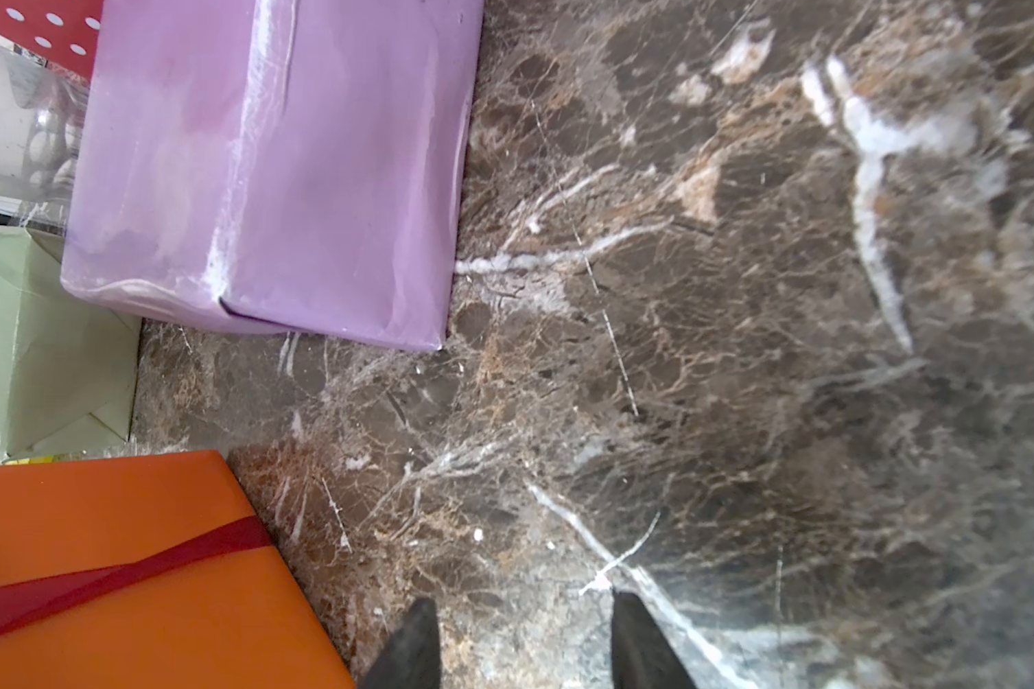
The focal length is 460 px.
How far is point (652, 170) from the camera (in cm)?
13.8
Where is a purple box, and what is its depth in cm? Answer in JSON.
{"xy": [275, 141], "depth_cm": 11.7}
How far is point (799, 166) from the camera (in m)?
0.12
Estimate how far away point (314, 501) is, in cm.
21.2
